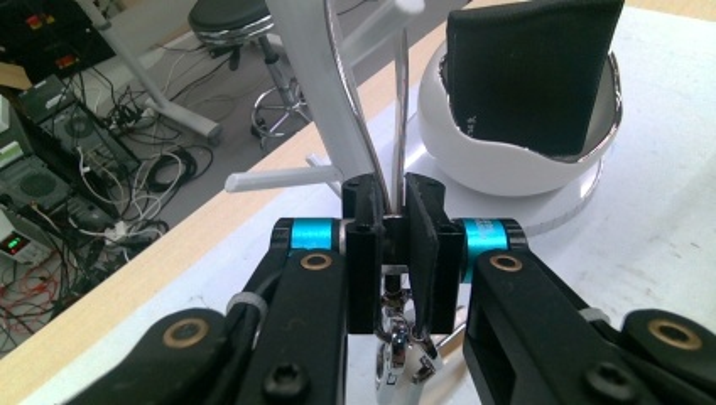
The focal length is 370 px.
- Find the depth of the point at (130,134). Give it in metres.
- Roughly 1.611m from the viewpoint.
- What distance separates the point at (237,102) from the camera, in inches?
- Close to 63.0in.
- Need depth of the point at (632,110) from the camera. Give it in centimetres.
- 32.3cm or so.
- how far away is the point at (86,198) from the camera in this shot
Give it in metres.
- Roughly 1.224m.
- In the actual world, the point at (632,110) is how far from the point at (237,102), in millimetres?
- Around 1536mm.
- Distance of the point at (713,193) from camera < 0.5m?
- yep
